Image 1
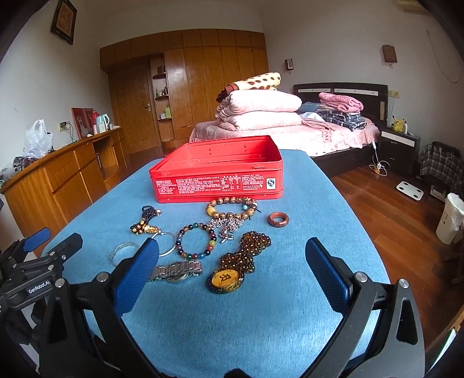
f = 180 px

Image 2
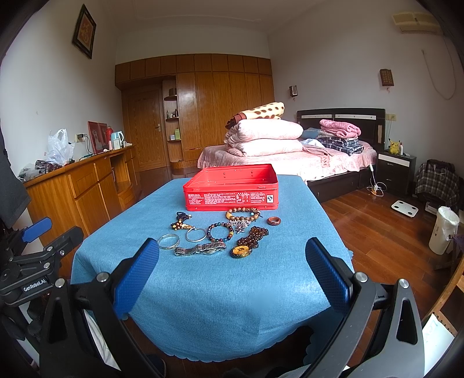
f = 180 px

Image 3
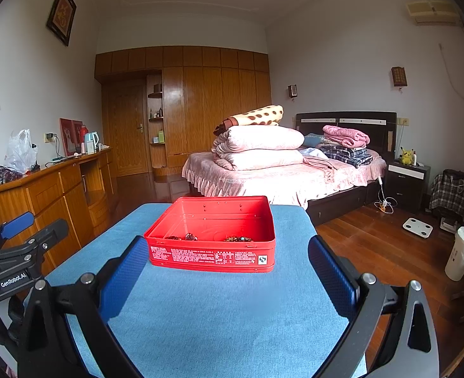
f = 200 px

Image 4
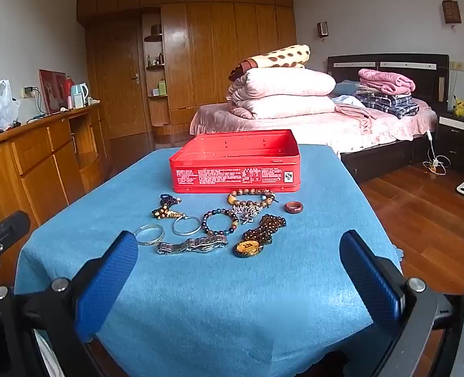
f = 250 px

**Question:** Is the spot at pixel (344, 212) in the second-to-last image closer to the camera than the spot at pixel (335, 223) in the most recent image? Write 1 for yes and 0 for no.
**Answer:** 0

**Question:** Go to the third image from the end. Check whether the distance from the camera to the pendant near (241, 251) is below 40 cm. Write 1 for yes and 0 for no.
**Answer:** 1

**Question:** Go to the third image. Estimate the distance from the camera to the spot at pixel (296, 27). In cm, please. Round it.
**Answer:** 258

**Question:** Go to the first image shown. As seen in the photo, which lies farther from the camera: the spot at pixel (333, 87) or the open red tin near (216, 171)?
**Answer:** spot at pixel (333, 87)

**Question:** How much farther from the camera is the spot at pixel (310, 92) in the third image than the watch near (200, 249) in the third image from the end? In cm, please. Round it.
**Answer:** 255

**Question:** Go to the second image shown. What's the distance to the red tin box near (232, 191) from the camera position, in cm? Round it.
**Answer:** 43

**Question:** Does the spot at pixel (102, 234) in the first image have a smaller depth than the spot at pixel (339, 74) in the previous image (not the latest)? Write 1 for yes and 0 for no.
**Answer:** 1

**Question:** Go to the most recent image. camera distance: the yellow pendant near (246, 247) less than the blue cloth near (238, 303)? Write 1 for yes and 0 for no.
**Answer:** 0

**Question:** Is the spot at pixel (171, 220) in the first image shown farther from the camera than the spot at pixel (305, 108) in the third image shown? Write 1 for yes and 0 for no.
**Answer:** 0

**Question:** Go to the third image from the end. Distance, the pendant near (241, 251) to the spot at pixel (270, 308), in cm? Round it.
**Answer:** 11

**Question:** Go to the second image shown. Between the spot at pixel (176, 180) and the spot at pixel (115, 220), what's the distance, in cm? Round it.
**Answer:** 38

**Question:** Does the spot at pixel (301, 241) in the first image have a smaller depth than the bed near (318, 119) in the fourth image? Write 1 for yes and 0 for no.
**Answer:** 1

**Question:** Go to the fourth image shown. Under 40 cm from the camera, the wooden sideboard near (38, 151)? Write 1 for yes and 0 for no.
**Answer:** 0

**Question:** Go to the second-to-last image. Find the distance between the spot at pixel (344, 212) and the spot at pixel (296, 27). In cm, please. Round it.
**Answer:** 341

